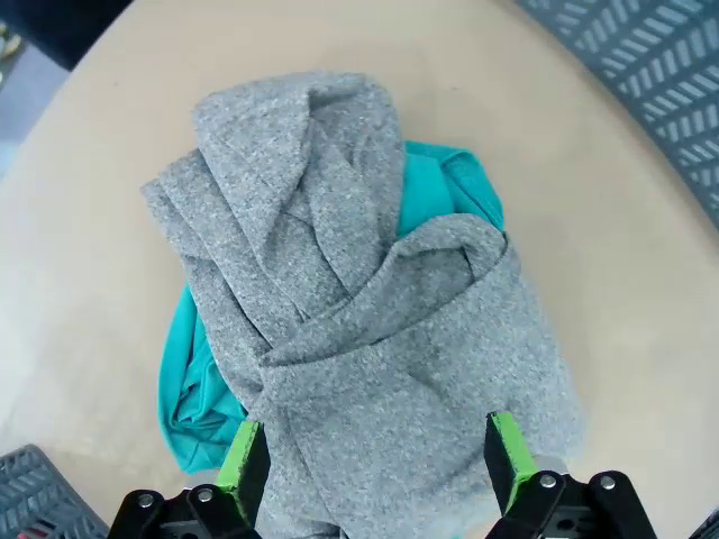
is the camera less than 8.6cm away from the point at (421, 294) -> no
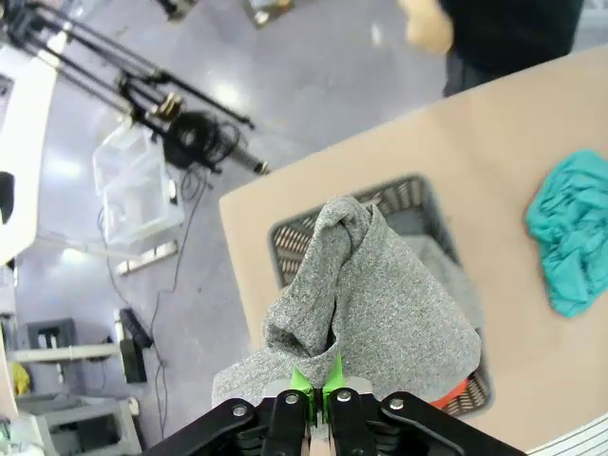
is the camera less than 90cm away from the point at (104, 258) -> no
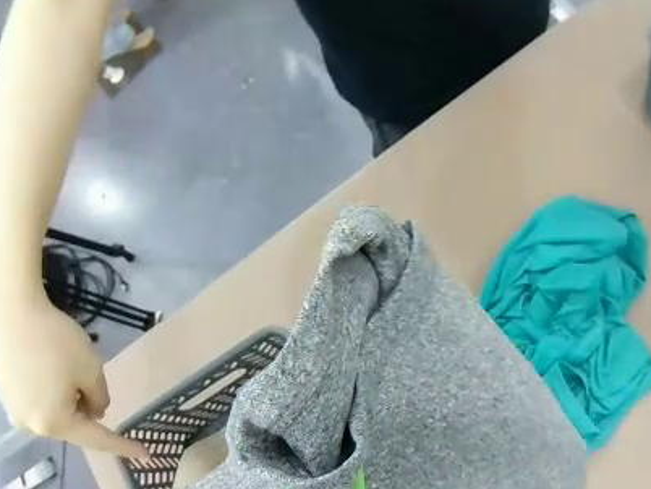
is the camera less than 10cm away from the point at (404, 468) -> no
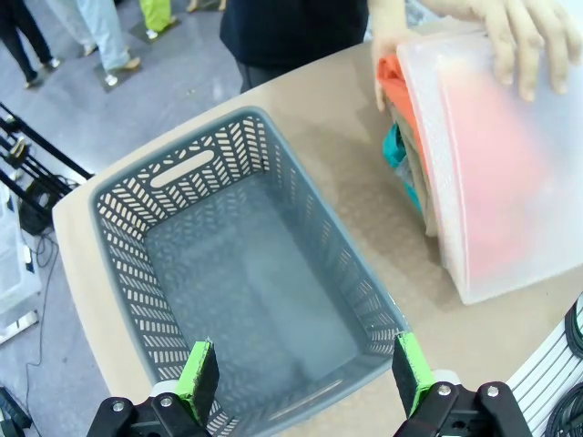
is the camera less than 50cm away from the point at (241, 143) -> yes
